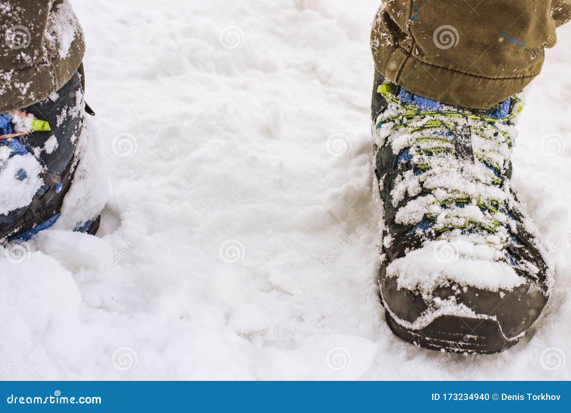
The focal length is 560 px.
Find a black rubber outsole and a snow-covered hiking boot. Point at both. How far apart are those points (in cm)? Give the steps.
Black rubber outsole: at (455, 335), depth ~ 35.4 cm
Snow-covered hiking boot: at (454, 224), depth ~ 37.8 cm
Gap across the image ~ 7.0 cm
Depth gap = 37.8 - 35.4 = 2.4 cm
Total distance = sqrt(gap across the image**2 + depth gap**2) = sqrt(7.0**2 + 2.4**2) = 7.4 cm
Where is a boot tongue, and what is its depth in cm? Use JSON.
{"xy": [437, 105], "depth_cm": 42.9}
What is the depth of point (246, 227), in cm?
46.0
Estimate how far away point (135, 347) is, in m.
0.366
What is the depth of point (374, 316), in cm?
39.8
